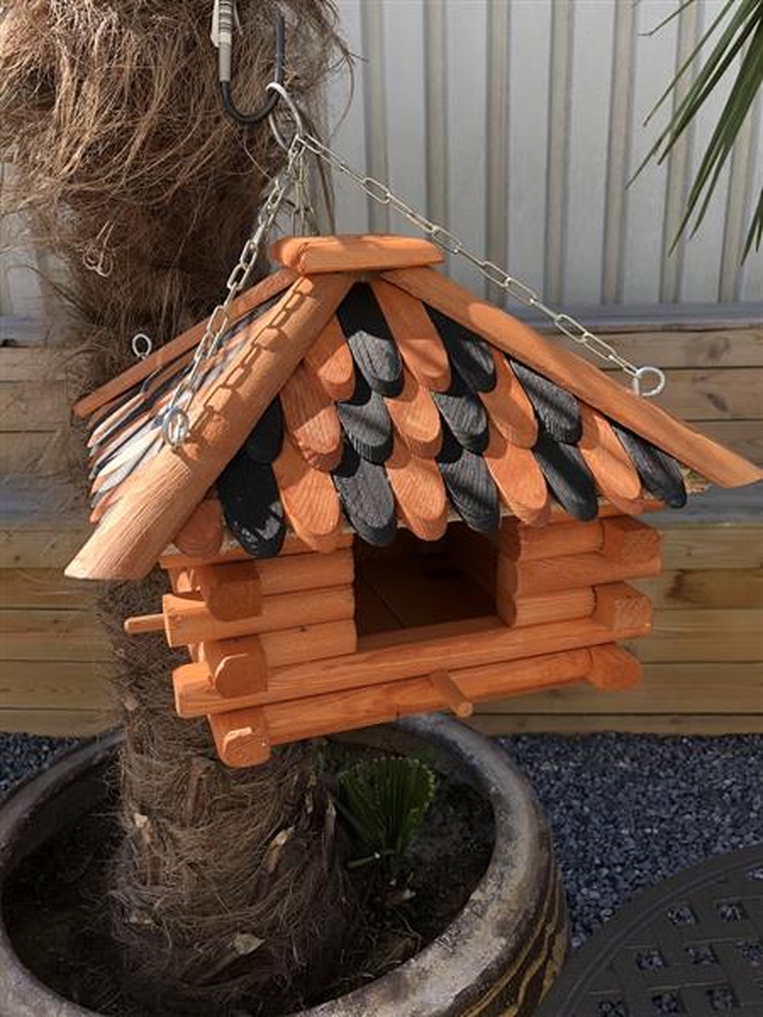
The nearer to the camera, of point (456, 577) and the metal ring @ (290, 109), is the metal ring @ (290, 109).
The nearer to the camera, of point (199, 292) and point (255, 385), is point (255, 385).
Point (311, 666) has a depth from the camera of 34.4 in.
